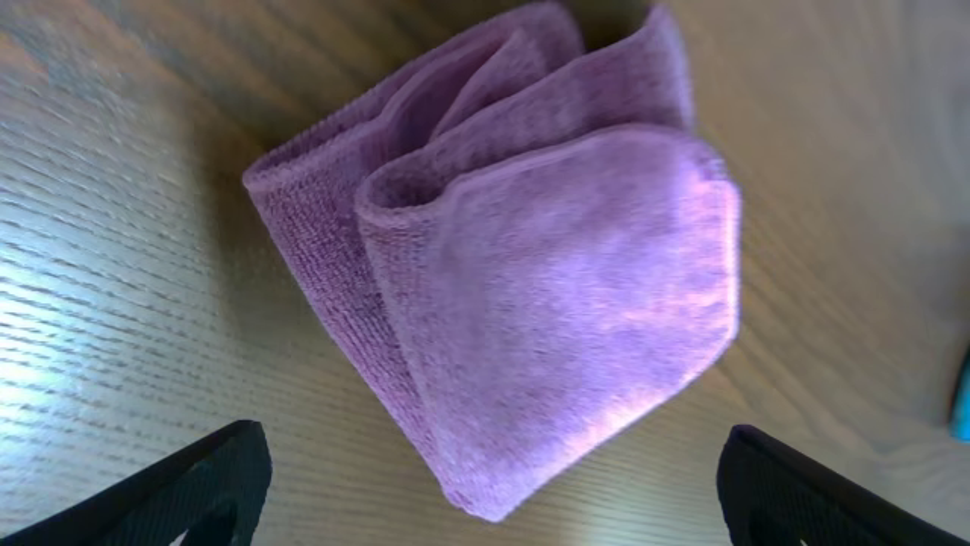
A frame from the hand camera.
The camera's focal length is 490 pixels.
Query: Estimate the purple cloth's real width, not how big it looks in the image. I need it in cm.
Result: 13.0
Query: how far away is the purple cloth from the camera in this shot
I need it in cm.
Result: 14.5
